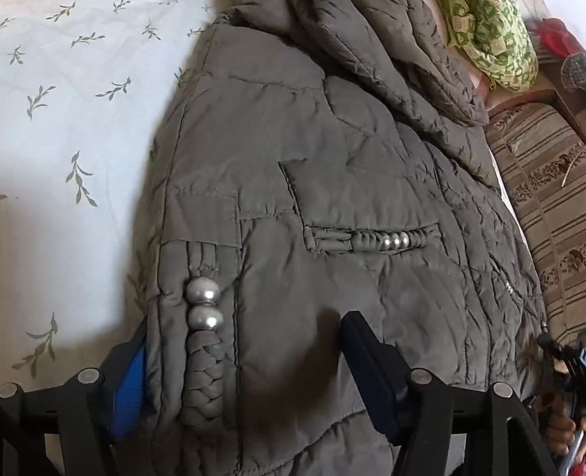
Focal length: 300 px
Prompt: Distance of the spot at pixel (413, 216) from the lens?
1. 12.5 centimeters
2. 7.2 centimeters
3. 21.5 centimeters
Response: 3

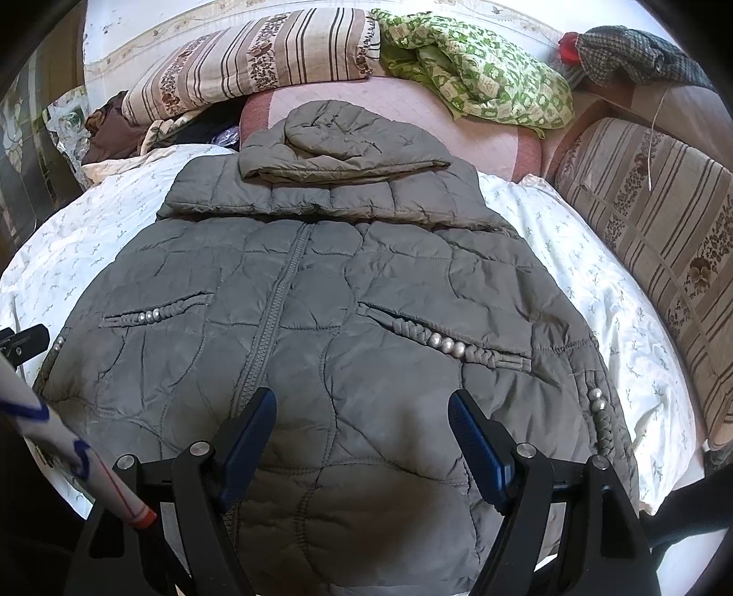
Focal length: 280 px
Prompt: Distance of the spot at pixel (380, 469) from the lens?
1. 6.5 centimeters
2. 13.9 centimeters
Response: 2

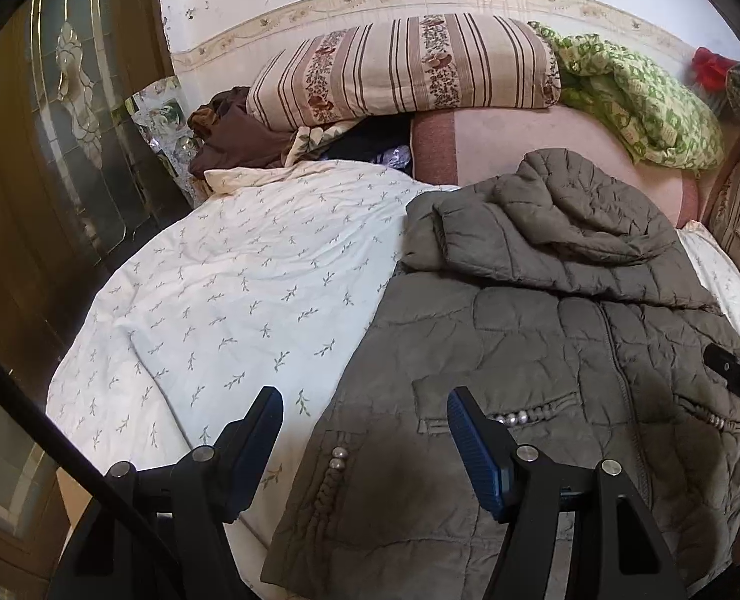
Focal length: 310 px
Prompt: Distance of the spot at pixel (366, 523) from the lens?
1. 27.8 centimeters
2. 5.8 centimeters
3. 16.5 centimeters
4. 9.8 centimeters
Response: 3

